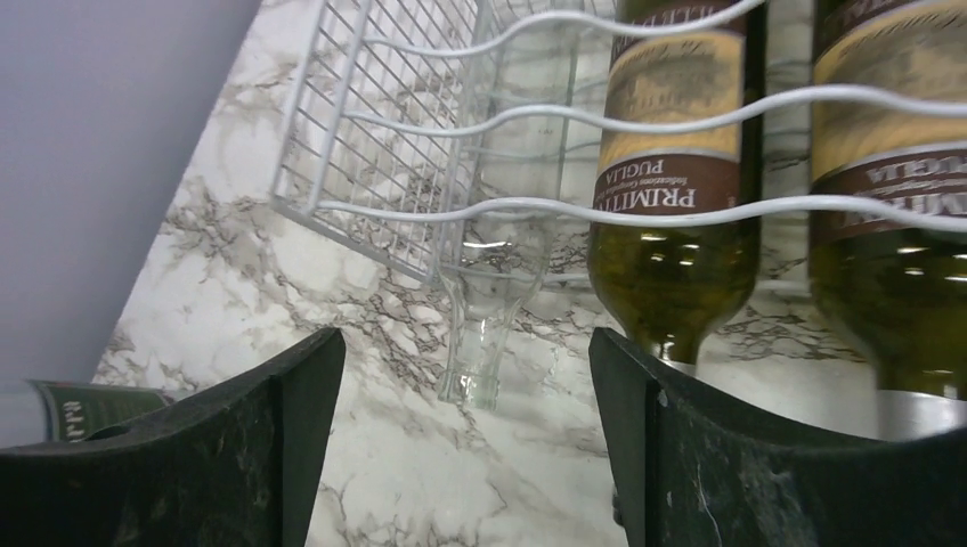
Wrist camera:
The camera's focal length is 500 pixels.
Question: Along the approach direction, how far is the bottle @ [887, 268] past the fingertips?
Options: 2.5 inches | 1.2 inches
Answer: 1.2 inches

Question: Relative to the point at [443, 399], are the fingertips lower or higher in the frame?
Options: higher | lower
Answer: higher

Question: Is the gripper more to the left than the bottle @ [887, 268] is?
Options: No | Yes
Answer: Yes

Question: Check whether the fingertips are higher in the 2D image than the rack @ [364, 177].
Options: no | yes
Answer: no

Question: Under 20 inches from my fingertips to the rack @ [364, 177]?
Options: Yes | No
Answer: Yes

